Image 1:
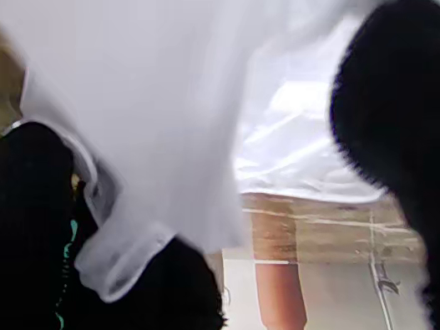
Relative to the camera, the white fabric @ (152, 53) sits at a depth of 84 mm.
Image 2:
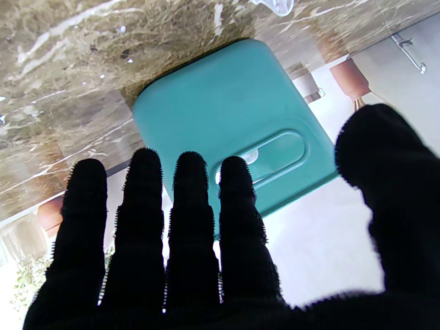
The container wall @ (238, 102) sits 214 mm from the camera.
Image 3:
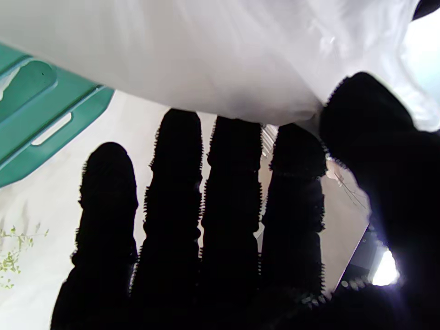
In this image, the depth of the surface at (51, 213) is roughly 542 mm.
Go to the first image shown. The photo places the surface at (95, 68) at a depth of 85 mm.
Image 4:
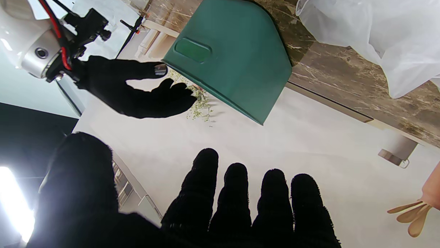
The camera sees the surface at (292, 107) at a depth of 615 mm.
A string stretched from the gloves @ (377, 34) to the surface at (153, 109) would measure 280 mm.
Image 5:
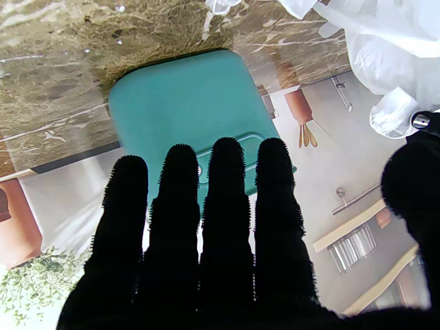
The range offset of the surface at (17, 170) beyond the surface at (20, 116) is 181 mm.
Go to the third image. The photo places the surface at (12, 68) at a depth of 197 mm.
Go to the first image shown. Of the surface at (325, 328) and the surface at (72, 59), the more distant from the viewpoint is the surface at (325, 328).
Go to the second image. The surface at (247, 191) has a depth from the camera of 112 mm.
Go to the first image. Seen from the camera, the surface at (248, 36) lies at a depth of 86 mm.
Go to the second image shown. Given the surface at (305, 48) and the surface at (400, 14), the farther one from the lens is the surface at (400, 14).
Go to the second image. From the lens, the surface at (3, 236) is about 474 mm away.
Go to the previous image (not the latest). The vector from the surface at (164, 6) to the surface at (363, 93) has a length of 528 mm.
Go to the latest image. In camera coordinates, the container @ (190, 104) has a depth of 226 mm.
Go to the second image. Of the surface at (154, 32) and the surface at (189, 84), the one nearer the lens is the surface at (154, 32).
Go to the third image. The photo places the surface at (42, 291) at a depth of 534 mm.
